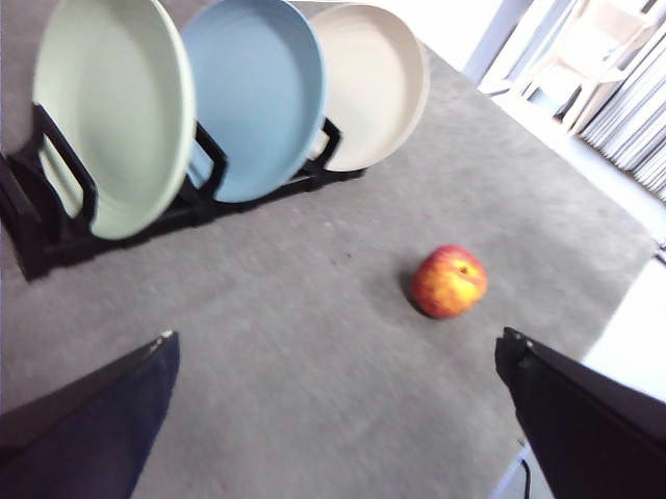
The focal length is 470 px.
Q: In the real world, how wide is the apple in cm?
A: Approximately 7.9 cm
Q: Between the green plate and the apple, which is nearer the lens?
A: The green plate
